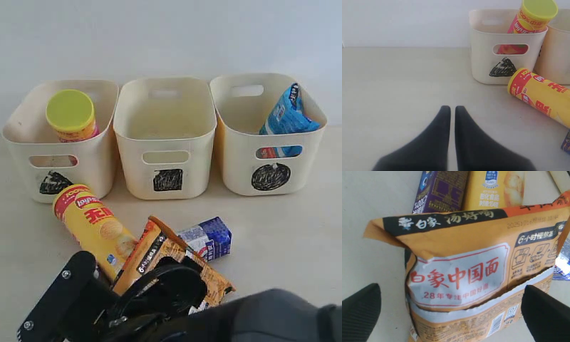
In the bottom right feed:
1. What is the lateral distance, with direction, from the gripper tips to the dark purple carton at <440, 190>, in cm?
1 cm to the left, approximately.
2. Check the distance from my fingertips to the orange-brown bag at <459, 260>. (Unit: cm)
approx 3 cm
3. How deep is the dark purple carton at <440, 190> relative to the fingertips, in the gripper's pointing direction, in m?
Approximately 0.05 m.
